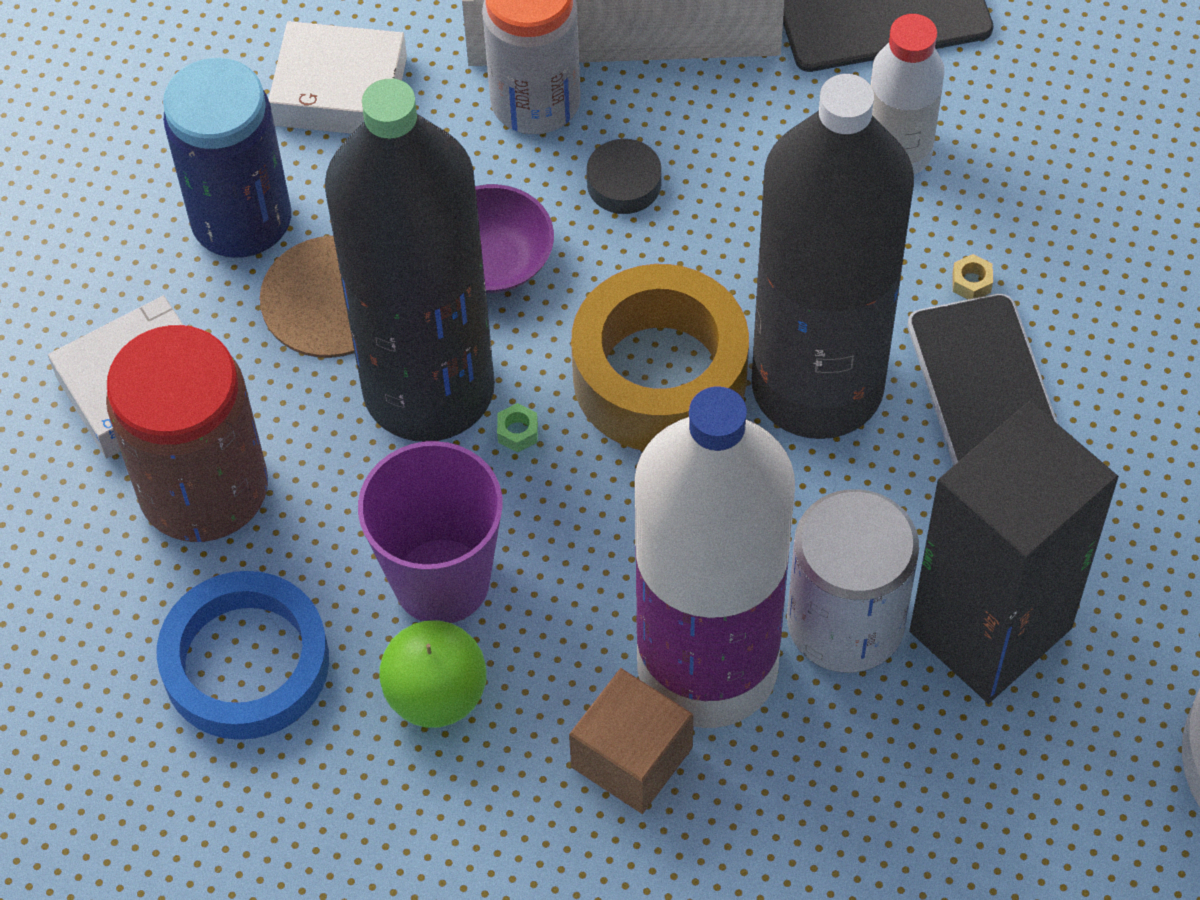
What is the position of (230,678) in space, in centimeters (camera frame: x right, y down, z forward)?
(-23.0, 14.2, 169.8)

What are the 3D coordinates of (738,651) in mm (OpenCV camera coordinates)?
(81, 117, 1586)

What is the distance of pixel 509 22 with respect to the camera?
1793 millimetres

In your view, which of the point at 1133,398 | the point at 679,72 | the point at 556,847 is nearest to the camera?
the point at 556,847

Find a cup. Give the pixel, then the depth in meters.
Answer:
(433,526), 1.726 meters

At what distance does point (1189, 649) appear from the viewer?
66.77 inches

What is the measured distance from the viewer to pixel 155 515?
1723 millimetres

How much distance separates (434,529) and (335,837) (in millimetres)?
209

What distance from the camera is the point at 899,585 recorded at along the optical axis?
1603 mm

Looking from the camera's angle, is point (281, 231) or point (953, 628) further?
point (281, 231)

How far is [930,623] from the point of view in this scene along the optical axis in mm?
1670

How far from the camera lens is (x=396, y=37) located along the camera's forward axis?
1.907 metres

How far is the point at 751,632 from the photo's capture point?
1.572m

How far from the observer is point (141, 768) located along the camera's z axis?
1.669m

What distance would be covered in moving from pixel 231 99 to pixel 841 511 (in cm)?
47.6

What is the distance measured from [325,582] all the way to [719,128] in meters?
0.436

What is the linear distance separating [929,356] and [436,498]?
0.345 meters

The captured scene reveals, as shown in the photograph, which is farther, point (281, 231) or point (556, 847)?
point (281, 231)

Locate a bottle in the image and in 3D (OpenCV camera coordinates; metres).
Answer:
(830, 265), at (0.135, -0.108, 1.597)
